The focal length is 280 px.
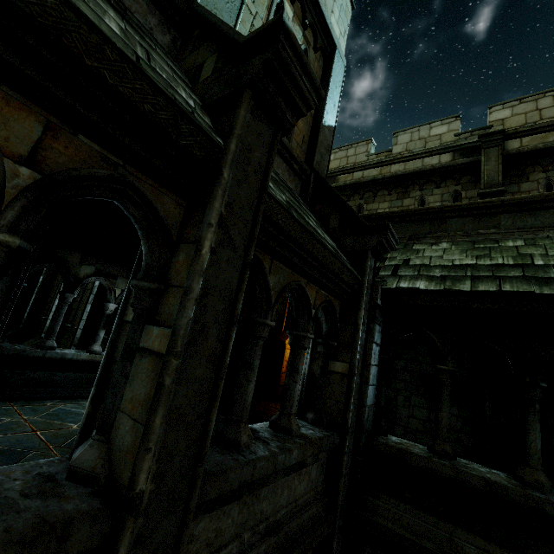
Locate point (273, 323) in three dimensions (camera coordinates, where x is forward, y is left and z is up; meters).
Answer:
(3.04, 0.03, -0.51)

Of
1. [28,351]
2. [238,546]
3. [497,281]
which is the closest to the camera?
[238,546]

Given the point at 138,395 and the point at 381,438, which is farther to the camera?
the point at 381,438

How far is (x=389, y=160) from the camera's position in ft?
34.5

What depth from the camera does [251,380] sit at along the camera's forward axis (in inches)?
113

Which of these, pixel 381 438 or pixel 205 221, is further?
pixel 381 438

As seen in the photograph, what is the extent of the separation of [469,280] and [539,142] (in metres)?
7.18

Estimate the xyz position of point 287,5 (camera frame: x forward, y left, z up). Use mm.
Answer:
(5363, -210, 5254)

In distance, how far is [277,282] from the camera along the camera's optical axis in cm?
315

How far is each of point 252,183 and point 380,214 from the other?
17.4ft

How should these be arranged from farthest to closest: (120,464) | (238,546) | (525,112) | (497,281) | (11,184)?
(525,112) → (497,281) → (238,546) → (120,464) → (11,184)

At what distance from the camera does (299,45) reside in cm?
212

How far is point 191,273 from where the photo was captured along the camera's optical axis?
1754mm

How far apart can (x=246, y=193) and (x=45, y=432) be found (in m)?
5.07

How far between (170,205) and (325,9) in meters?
6.95

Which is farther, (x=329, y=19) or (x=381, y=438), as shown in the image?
(x=329, y=19)

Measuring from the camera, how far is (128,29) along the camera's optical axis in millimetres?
1945

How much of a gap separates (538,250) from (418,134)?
7.71m

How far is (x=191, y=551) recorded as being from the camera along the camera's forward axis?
2.09 m

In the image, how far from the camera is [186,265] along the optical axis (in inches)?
74.5

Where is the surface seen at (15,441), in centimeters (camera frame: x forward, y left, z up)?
(388, 367, -231)

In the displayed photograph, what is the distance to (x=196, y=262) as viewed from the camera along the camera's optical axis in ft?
5.81

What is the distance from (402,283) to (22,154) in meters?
4.84
